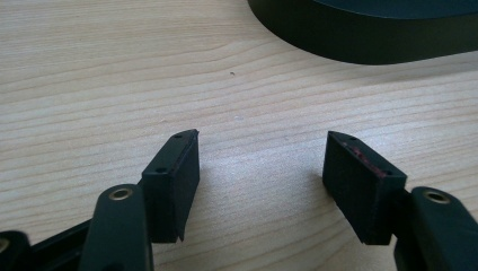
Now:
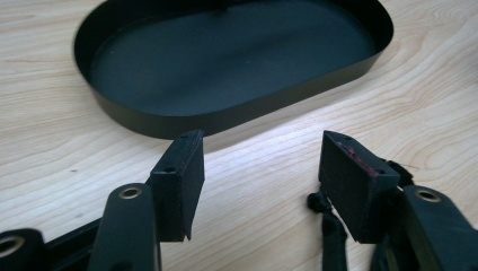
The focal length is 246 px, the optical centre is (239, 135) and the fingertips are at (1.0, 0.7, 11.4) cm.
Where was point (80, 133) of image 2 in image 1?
[238, 40]
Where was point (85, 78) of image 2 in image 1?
out of view
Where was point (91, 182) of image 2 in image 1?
[251, 88]
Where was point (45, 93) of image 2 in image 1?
[202, 0]
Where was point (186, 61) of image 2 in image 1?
out of view
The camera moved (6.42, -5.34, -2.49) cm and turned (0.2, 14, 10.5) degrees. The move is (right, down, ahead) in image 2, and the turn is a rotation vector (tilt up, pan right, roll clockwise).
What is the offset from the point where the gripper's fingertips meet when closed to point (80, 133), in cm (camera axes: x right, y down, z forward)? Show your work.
In image 1: (238, 40)
Lens distortion: small
Without the rotation = (238, 40) rotated by (-0.2, -14, -10.5) degrees = (159, 45)
Parallax in y = 45 - 133 = -88 px
Pixels from centre = 45 - 135 = -90 px
Depth = (focal length * move down - pixels from centre * move ahead) / parallax = (246 * (-5.34) - (-90) * (-2.49)) / (-88) = (-1313.64 - 224.1) / (-88) = -1537.74 / (-88) = 17.5 cm
Right of the camera: about -11.5 cm
Down from the camera: about -0.1 cm
From the fingertips = (right, down, depth) - fingertips = (-11.5, -0.1, 17.5) - (1.0, 0.7, 11.4) = (-12.5, -0.8, 6.1) cm
Between the fingers? no
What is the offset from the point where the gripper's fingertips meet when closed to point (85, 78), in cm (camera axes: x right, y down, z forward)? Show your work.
In image 1: out of view, so can't triangulate
Depth: about 16.3 cm
Right of the camera = (x - centre x) * depth / focal length = (85 - 239) * 16.3 / 246 = -10.2 cm
Down from the camera = (y - centre y) * depth / focal length = (78 - 135) * 16.3 / 246 = -3.8 cm
From the fingertips = (right, down, depth) - fingertips = (-10.2, -3.8, 16.3) - (1.0, 0.7, 11.4) = (-11.2, -4.5, 4.9) cm
Between the fingers? no
